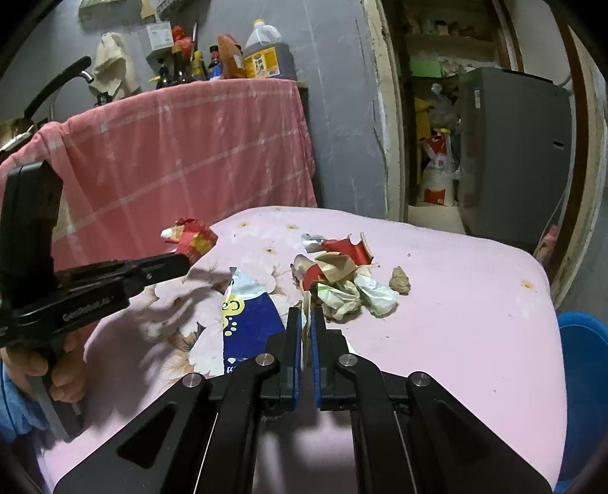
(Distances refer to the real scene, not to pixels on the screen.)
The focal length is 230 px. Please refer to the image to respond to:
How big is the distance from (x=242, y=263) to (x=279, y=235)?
2.38 inches

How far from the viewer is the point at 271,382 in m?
0.070

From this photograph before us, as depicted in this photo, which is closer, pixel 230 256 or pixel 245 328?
pixel 245 328

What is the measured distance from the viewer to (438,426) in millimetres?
42

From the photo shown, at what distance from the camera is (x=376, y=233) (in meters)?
0.264

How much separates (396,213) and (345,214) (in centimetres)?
44.0

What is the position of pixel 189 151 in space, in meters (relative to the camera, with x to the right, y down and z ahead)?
(-0.177, -0.162, 0.315)

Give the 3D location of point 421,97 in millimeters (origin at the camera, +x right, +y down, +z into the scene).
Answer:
(775, -1005, 1114)

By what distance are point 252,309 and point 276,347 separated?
0.299 feet

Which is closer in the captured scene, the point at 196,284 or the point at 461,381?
the point at 461,381

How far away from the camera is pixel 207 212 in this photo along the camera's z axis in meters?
0.379

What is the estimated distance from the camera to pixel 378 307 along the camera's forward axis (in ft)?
0.525

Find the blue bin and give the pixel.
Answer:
[581,342]

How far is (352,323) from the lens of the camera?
162mm

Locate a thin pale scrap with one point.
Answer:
(306, 304)

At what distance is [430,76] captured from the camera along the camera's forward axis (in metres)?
1.034

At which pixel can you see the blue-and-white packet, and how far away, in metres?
(247,323), 0.162 metres

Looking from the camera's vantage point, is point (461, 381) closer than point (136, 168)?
Yes

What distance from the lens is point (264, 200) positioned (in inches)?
19.58

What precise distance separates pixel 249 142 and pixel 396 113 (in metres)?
0.399
